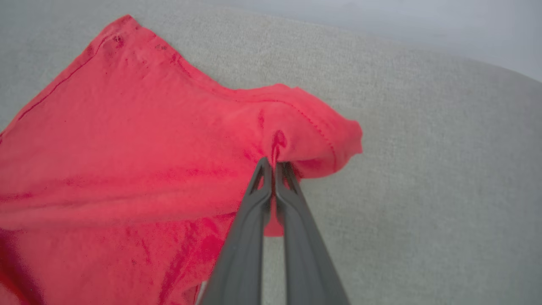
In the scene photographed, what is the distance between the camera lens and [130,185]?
0.624 feet

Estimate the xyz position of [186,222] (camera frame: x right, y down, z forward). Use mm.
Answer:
(-75, 66, 186)

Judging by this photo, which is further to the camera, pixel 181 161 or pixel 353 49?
pixel 353 49

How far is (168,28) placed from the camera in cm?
24.3

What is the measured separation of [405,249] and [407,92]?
0.528 feet

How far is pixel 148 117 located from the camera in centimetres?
21.0

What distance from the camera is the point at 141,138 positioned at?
20.3 centimetres

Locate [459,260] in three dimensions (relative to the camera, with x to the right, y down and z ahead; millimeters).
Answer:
(180, 105, 185)

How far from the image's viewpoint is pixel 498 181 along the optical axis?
20.3 centimetres

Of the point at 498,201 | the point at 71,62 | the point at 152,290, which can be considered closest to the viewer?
the point at 152,290

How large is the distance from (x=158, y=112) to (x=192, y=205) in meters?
0.103

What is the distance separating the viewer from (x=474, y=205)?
0.643 ft

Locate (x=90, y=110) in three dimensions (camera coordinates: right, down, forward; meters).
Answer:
(-0.189, -0.042, 0.213)

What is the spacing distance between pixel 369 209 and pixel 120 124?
260 mm

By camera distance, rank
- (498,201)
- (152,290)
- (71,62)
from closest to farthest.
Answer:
(152,290) → (498,201) → (71,62)

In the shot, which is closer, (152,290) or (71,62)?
(152,290)

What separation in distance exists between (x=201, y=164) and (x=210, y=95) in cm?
7.4

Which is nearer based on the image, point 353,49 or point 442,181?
point 442,181

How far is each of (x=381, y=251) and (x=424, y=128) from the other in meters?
0.132

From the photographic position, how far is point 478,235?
0.624ft

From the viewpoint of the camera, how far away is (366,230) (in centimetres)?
18.7

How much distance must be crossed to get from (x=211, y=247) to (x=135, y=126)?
0.141 metres

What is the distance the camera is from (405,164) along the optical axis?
0.202 meters
